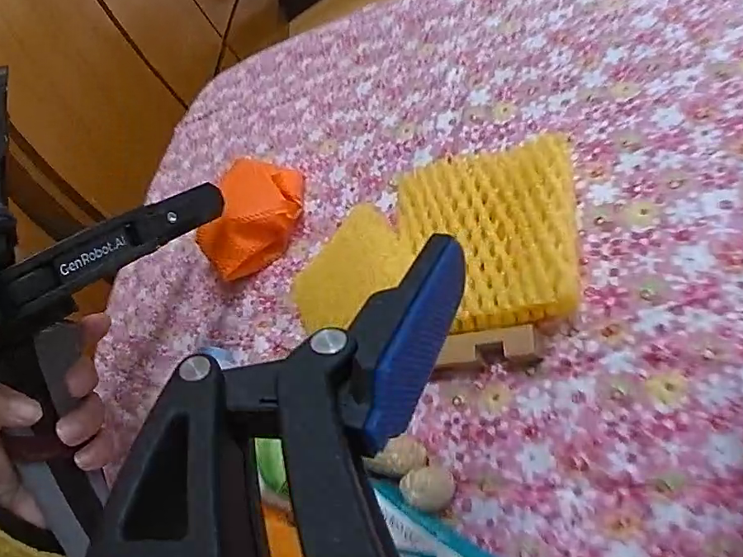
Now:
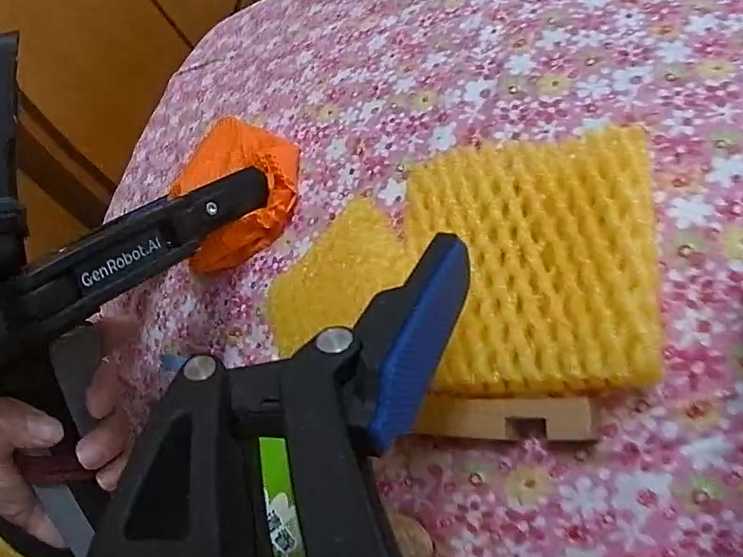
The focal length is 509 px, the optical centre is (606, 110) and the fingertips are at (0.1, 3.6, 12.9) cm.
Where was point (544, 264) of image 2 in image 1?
[498, 236]
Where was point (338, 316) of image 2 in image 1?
[342, 310]
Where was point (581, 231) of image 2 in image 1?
[523, 210]
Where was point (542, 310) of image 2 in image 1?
[498, 267]
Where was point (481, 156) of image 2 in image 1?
[452, 166]
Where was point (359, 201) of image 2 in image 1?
[360, 211]
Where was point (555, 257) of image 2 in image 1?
[506, 230]
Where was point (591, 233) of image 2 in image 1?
[529, 210]
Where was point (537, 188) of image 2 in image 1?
[492, 184]
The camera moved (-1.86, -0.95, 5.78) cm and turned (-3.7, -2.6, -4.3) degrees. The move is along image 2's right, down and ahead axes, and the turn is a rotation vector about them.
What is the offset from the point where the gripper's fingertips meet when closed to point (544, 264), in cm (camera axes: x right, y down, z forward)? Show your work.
Match in image 1: (498, 236)
Lens distortion: small
With the camera's turn undone = (498, 236) rotated by (3.7, 2.6, 4.3) degrees = (515, 193)
Parallax in y = 193 − 264 = -71 px
Pixels from centre = 193 − 110 = 83 px
Depth = (focal length × move down − pixels from centre × move ahead) ÷ parallax = (509 × (-0.95) − 83 × 5.78) ÷ (-71) = (-483.55 − 479.74) ÷ (-71) = -963.29 ÷ (-71) = 13.6 cm
Right of the camera ≈ -1.7 cm
Down from the camera ≈ 4.3 cm
From the fingertips = (right, down, depth) − fingertips = (-1.7, 4.3, 13.6) − (0.1, 3.6, 12.9) = (-1.8, 0.7, 0.7) cm
Between the fingers? yes
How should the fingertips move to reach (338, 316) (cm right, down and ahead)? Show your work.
Match in image 1: (342, 310)
Lens distortion: too large to triangulate
Depth ≈ 12.5 cm
Right of the camera ≈ -7.9 cm
Down from the camera ≈ 6.0 cm
From the fingertips = (right, down, depth) − fingertips = (-7.9, 6.0, 12.5) − (0.1, 3.6, 12.9) = (-8.0, 2.4, -0.4) cm
Between the fingers? no
